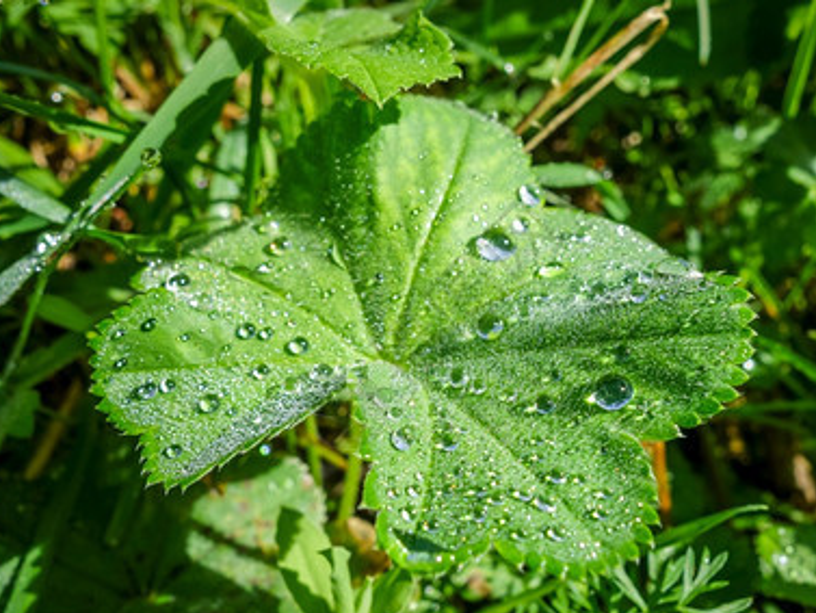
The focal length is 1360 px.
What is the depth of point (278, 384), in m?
0.145
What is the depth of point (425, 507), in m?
0.137
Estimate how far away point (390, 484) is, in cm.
13.8
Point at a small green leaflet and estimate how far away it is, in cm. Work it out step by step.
Location: (431, 345)
Opposite edges: (139, 287), (730, 390)
Size in pixels = sqrt((730 - 139)**2 + (390 - 287)**2) = 600 px
Real size ~ 6.5 cm
Depth = focal length * real size / size in pixels = 1360 * 6.5 / 600 = 14.7 cm
